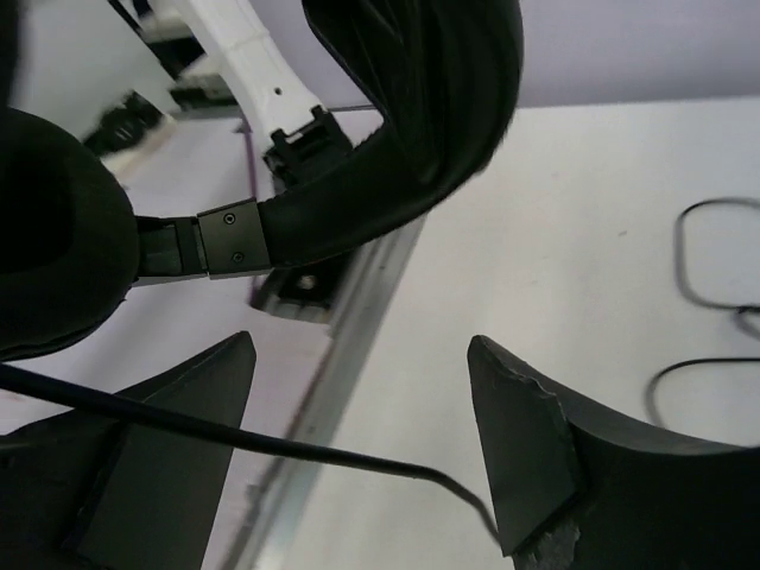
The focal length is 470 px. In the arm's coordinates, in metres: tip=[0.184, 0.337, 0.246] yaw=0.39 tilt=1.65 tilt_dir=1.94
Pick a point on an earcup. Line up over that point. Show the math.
Earcup: pixel (69, 240)
Going straight down, the gripper lands at: (441, 549)
Error right in the image: about -0.075 m
Error up in the image: about 0.010 m
Image right, in the arm's axes = (cos(yaw), sin(yaw)) = (cos(0.39), sin(0.39)) = (0.925, 0.380)
Image up, in the arm's axes = (-sin(yaw), cos(yaw)) = (-0.380, 0.925)
Move = error right * image right + error up * image up = -0.075 * (0.925, 0.380) + 0.010 * (-0.380, 0.925) = (-0.073, -0.019) m
Target = tip + move = (0.184, 0.337) + (-0.073, -0.019) = (0.111, 0.318) m
Distance to move = sqrt((-0.073)^2 + (-0.019)^2) = 0.075 m
Already lined up (within 0.02 m)? 0.075 >= 0.02, so no
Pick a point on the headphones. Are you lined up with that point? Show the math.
Headphones: pixel (436, 64)
Going straight down, the gripper lands at: (441, 549)
Error right in the image: about 0.035 m
Error up in the image: about 0.032 m
Image right, in the arm's axes = (cos(yaw), sin(yaw)) = (cos(0.39), sin(0.39)) = (0.925, 0.380)
Image up, in the arm's axes = (-sin(yaw), cos(yaw)) = (-0.380, 0.925)
Move = error right * image right + error up * image up = 0.035 * (0.925, 0.380) + 0.032 * (-0.380, 0.925) = (0.020, 0.043) m
Target = tip + move = (0.184, 0.337) + (0.020, 0.043) = (0.204, 0.380) m
Distance to move = sqrt(0.020^2 + 0.043^2) = 0.047 m
Lined up (within 0.02 m)? 0.047 >= 0.02, so no
